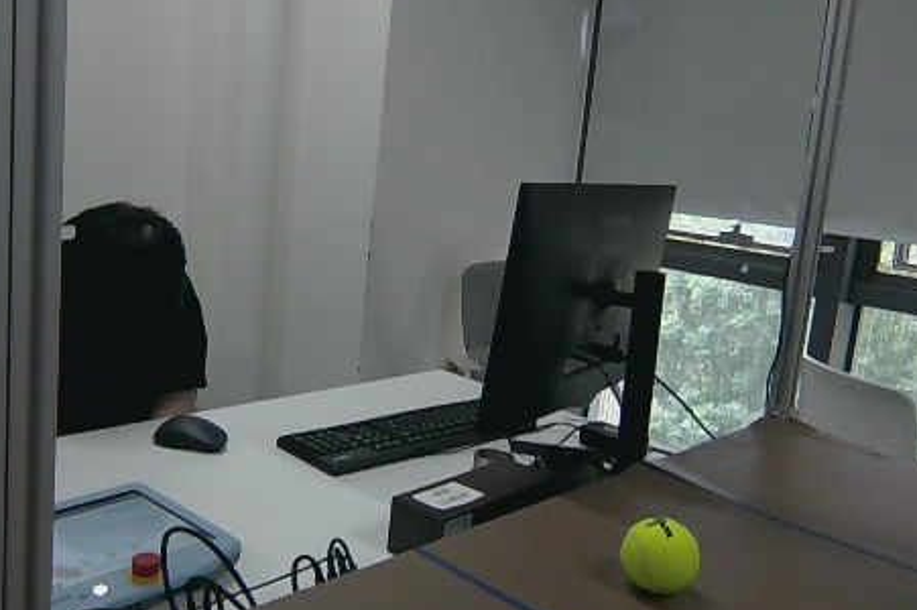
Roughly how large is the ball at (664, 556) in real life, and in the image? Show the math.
True size: about 6.8 cm
Edges: (621, 556), (698, 556)
Apparent size = 698 - 621 = 77 px
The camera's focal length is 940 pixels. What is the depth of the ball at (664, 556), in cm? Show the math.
Distance from the camera = focal length * true size / apparent size = 940 * 6.8 / 77 = 83.0 cm
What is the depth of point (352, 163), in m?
2.57
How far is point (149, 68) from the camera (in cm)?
263.9
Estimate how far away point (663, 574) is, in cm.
84.4
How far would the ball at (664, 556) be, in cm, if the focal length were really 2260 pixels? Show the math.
Distance from the camera = focal length * true size / apparent size = 2260 * 6.8 / 77 = 199.6 cm
